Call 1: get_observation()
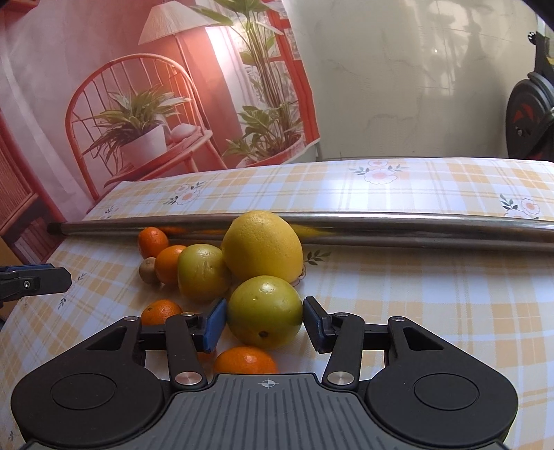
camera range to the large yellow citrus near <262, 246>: 16.9 cm.
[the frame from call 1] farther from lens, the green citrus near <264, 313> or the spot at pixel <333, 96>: The spot at pixel <333, 96>.
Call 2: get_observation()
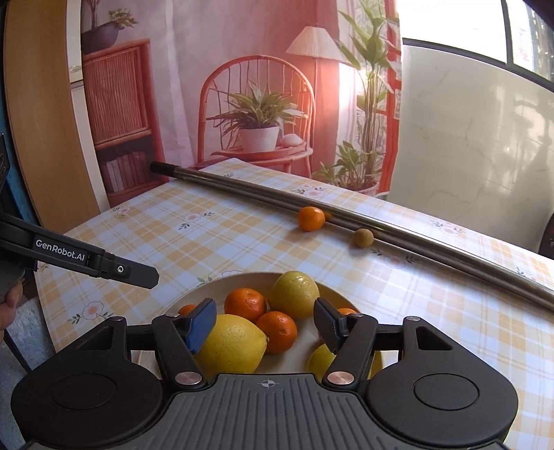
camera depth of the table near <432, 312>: 23.0 cm.
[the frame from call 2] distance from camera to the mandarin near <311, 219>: 35.7 cm.
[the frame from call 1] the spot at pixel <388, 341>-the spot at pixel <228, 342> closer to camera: The spot at pixel <388, 341>.
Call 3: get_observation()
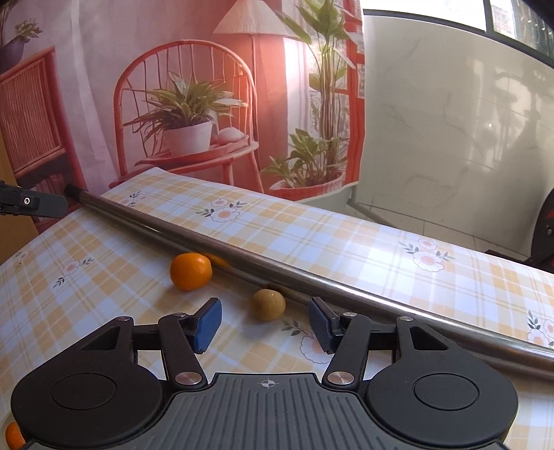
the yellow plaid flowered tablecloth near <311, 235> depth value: 29.9 cm.
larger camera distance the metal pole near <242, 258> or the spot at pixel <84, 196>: The spot at pixel <84, 196>.
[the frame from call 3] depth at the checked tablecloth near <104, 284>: 25.0 cm.
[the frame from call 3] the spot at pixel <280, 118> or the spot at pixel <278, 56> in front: The spot at pixel <278, 56>.
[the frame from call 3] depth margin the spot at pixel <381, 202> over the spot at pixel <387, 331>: 108.9 cm.
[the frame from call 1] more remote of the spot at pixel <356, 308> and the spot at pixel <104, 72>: The spot at pixel <104, 72>.
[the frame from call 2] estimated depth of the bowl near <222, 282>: 25.4 cm.
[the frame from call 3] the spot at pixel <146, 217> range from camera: 30.5 cm.
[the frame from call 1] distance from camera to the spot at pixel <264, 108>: 84.6 cm.
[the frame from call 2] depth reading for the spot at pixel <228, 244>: 35.3 cm.
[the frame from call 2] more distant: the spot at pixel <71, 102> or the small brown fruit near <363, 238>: The spot at pixel <71, 102>.
